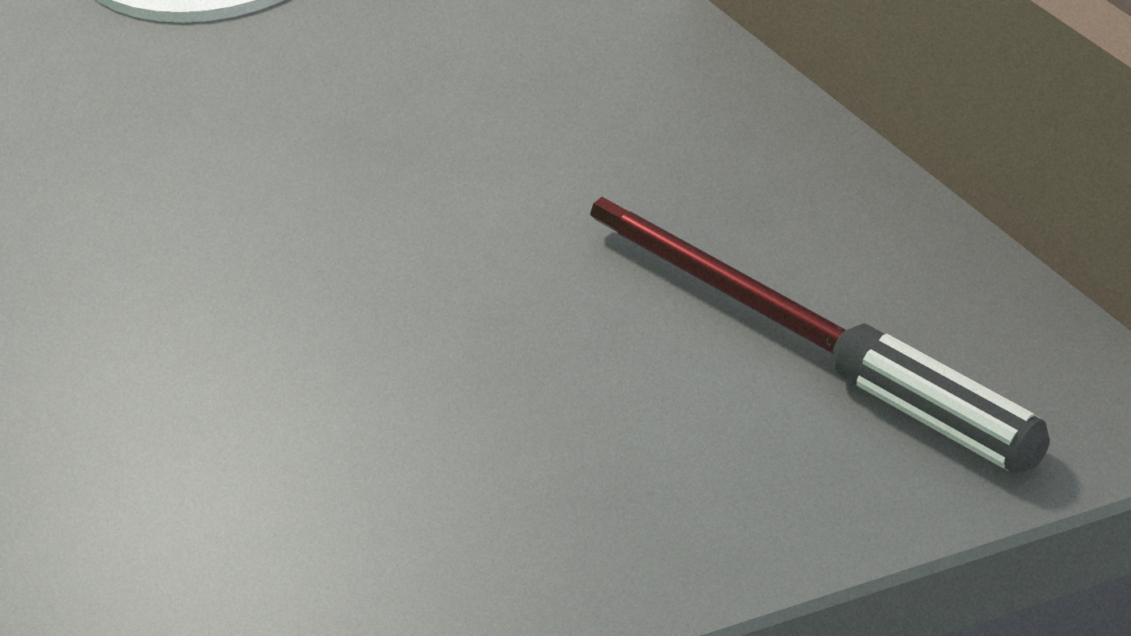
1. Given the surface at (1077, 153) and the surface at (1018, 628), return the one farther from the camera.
surface at (1018, 628)
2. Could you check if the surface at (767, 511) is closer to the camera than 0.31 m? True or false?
false
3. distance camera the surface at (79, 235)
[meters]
0.559
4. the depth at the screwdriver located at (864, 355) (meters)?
0.490
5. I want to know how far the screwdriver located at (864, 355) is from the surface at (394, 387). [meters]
0.117
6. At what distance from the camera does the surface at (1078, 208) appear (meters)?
0.504
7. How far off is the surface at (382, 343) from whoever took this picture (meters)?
0.522
